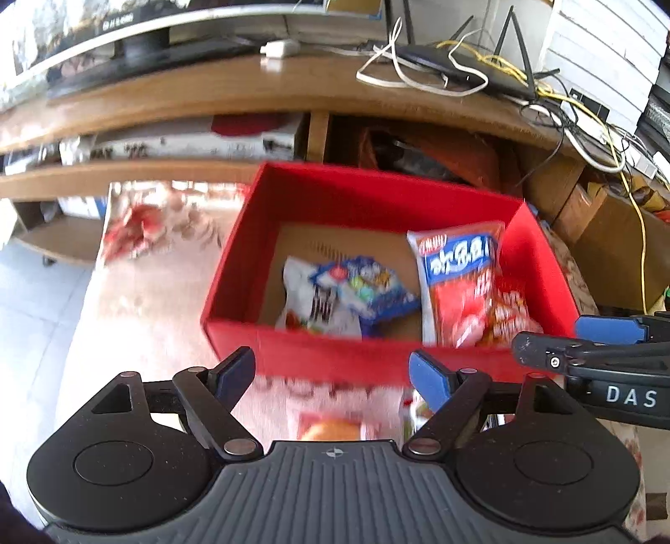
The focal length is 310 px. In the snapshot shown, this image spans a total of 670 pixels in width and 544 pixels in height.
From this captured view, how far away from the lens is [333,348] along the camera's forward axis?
0.176m

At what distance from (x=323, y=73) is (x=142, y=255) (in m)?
0.296

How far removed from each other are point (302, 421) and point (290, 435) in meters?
0.014

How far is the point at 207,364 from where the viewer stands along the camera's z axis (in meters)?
0.222

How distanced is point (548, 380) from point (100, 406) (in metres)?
0.135

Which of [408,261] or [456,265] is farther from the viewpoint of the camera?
[408,261]

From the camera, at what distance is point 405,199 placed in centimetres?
30.5

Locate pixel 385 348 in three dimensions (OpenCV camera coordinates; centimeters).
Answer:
(2.9, 3.8, 17.4)

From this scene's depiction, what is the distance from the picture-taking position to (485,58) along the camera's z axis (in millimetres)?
416

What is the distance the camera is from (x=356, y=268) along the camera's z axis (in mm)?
258

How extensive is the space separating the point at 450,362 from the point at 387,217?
183mm

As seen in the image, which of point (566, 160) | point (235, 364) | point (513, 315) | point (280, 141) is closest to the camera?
point (235, 364)

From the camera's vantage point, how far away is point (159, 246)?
290mm

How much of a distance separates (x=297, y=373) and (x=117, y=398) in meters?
0.147

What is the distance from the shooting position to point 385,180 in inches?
11.42

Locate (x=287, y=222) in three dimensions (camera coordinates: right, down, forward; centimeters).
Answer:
(-5.0, -6.3, 32.7)

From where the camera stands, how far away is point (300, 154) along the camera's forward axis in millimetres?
359

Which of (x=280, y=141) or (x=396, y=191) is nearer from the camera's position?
(x=396, y=191)

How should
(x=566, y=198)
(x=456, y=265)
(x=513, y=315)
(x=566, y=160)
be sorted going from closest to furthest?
(x=513, y=315), (x=456, y=265), (x=566, y=160), (x=566, y=198)

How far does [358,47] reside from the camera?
0.448 meters

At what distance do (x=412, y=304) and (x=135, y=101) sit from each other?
373 millimetres

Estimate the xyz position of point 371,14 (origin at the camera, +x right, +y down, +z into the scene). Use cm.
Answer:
(5.6, -41.2, 34.6)

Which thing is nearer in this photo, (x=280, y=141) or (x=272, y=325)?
(x=272, y=325)
